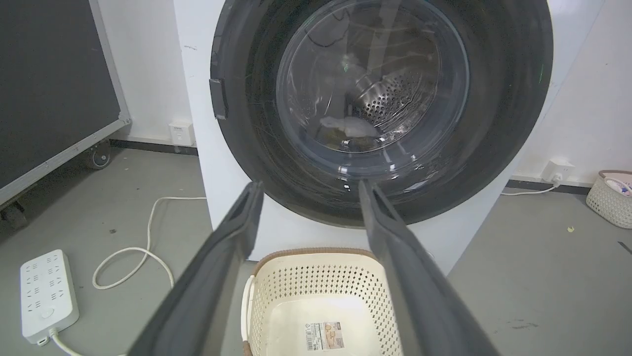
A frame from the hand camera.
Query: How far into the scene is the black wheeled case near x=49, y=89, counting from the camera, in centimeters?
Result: The distance from the camera to the black wheeled case near x=49, y=89 is 69.3 cm.
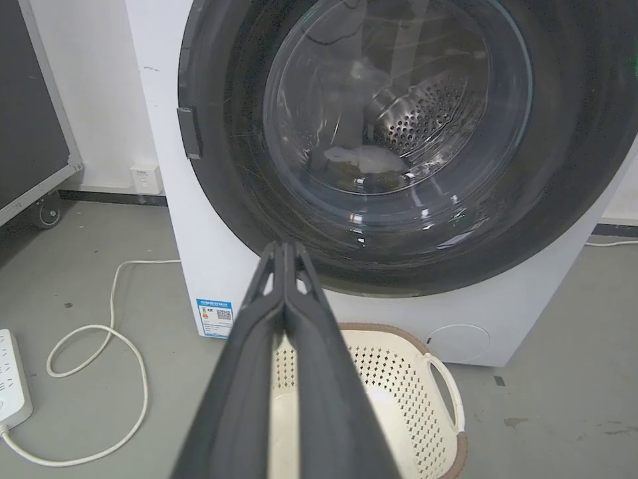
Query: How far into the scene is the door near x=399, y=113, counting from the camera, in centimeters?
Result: The distance from the camera to the door near x=399, y=113 is 41.4 cm.
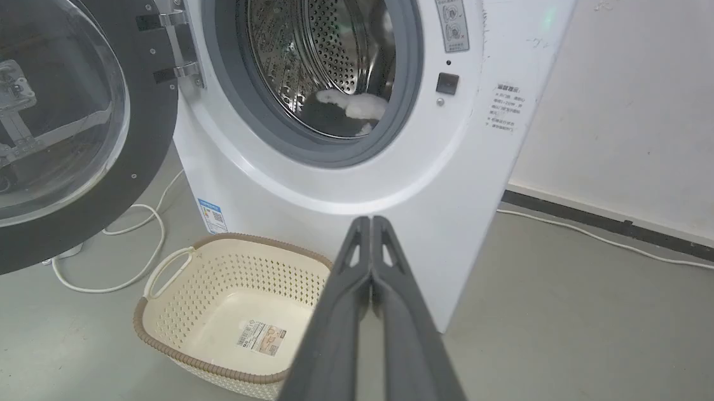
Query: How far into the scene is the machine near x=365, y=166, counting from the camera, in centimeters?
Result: The distance from the camera to the machine near x=365, y=166 is 47.4 cm.
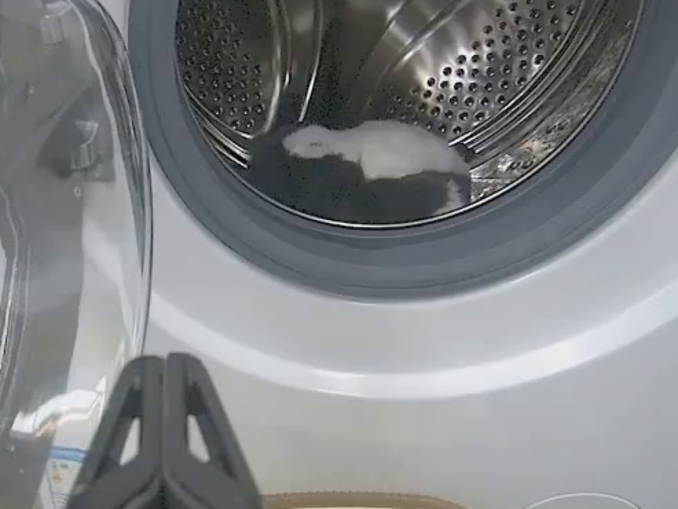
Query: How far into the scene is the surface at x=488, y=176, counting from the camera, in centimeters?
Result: The distance from the camera to the surface at x=488, y=176 is 59.2 cm.
